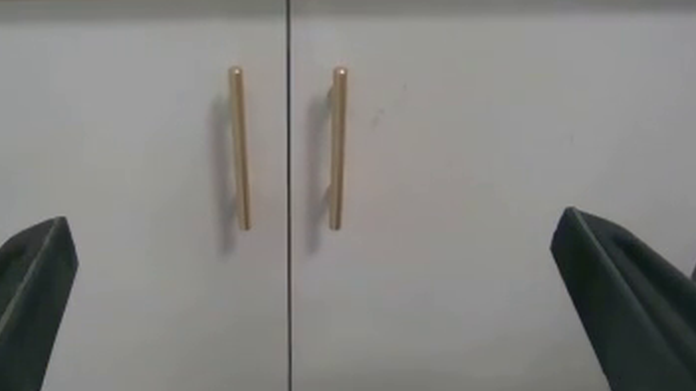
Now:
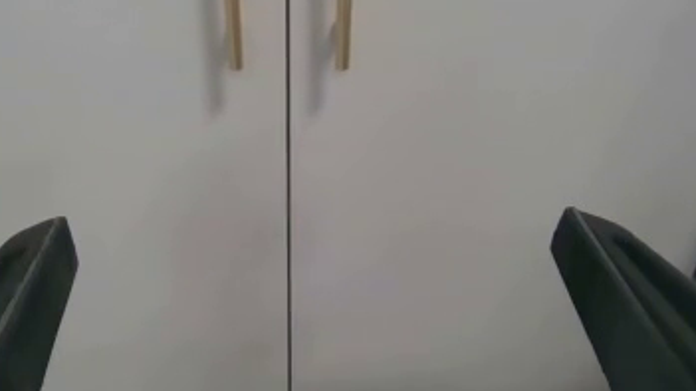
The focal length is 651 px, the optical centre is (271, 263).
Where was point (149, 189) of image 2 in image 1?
[167, 310]
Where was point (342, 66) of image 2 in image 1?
[335, 226]
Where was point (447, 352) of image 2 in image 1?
out of view
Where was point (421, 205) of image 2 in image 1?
[405, 322]
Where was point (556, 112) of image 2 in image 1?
[521, 251]
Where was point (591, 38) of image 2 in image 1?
[550, 197]
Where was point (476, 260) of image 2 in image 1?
[455, 365]
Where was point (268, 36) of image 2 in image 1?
[271, 196]
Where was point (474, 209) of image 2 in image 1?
[452, 325]
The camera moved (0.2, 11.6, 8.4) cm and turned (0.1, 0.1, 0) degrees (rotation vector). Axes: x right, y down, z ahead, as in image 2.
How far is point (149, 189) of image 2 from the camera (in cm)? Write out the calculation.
Match in image 1: (167, 310)
Lens distortion: small
Without the rotation = (167, 310) rotated by (-0.1, -0.1, 0) degrees = (166, 311)
Shift in y = 311 - 189 = 122 px
Pixels from centre = 311 - 263 = 48 px
Depth = (focal length · move down - pixels from centre · move ahead) / shift = (651 · 11.6 - 48 · 8.4) / 122 = (7551.6 - 403.2) / 122 = 7148.4 / 122 = 58.6 cm
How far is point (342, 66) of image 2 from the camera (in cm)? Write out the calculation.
Match in image 1: (335, 226)
Lens distortion: small
Without the rotation = (335, 226) rotated by (-0.1, -0.1, 0) degrees = (334, 227)
Shift in y = 227 - 66 = 161 px
Pixels from centre = 227 - 263 = -36 px
Depth = (focal length · move down - pixels from centre · move ahead) / shift = (651 · 11.6 - (-36) · 8.4) / 161 = (7551.6 - (-302.4)) / 161 = 7854 / 161 = 48.8 cm
